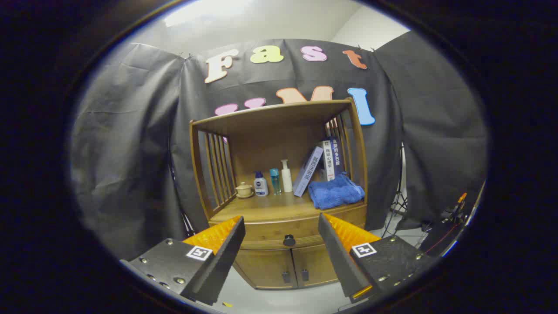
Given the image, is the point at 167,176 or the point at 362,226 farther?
the point at 167,176

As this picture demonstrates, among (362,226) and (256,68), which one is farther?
(256,68)

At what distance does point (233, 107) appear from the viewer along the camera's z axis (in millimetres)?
788

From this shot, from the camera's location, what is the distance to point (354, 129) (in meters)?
0.429

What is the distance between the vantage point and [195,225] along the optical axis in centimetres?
71.5

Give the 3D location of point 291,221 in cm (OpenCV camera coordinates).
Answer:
(2.9, 20.6, 40.3)

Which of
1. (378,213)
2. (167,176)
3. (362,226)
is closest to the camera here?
(362,226)

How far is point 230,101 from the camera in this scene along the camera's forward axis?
0.784m

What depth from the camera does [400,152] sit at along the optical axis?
2.714ft

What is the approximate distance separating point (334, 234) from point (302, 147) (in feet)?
2.262

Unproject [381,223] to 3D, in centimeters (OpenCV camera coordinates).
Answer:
(84.6, 58.7, 89.2)

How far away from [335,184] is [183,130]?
34.97 inches

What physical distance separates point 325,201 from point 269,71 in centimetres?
94.7

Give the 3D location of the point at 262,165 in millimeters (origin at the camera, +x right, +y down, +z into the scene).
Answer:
(-109, 19, 767)

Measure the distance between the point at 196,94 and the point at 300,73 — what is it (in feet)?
2.379

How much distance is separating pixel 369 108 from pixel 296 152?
638mm

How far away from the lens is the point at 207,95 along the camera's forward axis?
30.20 inches

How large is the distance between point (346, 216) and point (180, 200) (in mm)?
887

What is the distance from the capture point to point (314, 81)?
794 millimetres

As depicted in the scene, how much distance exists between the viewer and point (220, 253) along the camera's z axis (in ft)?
0.223

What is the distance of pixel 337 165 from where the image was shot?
1.903 ft

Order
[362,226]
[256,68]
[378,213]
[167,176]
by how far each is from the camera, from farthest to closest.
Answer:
[378,213] → [256,68] → [167,176] → [362,226]

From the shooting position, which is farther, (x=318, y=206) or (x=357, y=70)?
(x=357, y=70)
